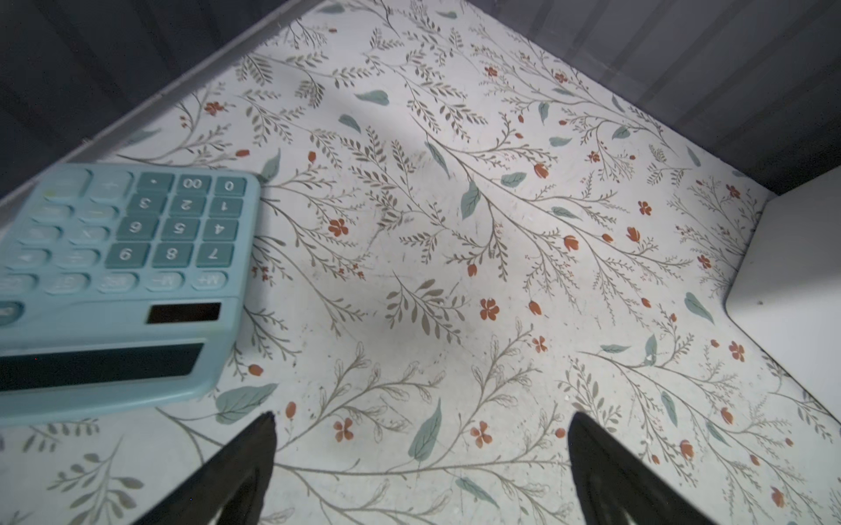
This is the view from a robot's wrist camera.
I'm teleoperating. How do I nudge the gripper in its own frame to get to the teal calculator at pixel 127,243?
left by 16.4 cm, up by 2.2 cm and forward by 9.4 cm
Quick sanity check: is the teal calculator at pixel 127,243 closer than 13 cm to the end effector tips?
no
